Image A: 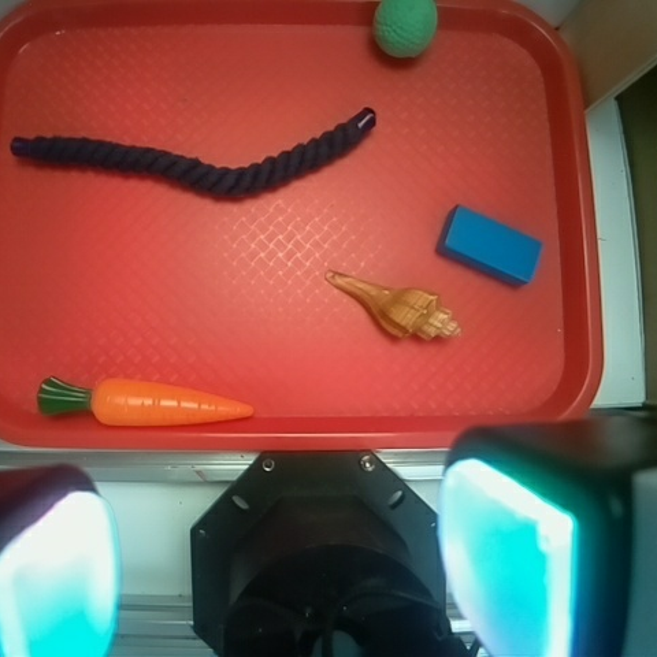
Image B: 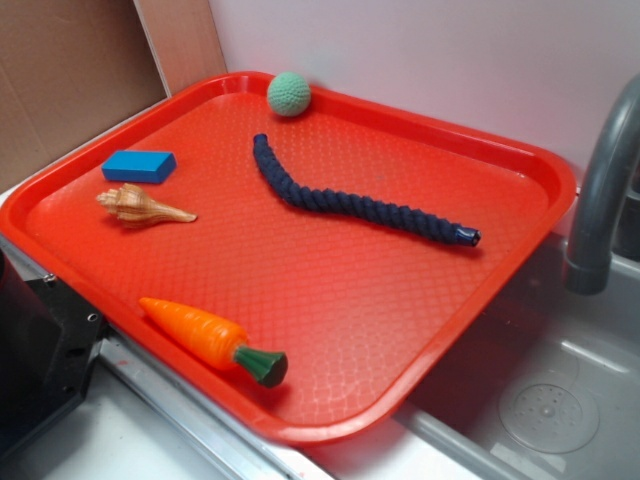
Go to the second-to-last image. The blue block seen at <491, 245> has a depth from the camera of 11 inches.
